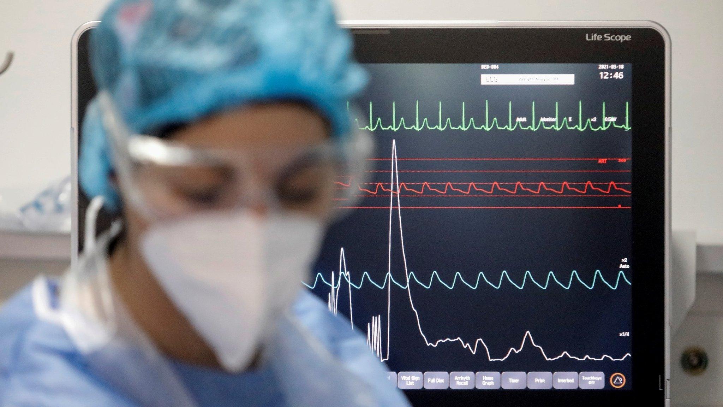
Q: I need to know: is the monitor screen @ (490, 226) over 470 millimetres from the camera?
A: yes
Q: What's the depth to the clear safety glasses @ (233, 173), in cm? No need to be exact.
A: I'd estimate 57 centimetres.
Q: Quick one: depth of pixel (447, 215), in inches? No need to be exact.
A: Approximately 37 inches.
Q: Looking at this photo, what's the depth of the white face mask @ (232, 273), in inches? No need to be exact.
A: Close to 23 inches.
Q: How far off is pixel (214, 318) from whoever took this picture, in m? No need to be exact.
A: About 0.59 metres from the camera.
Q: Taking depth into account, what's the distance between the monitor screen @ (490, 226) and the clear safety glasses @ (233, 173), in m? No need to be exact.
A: I'd say 0.41 metres.
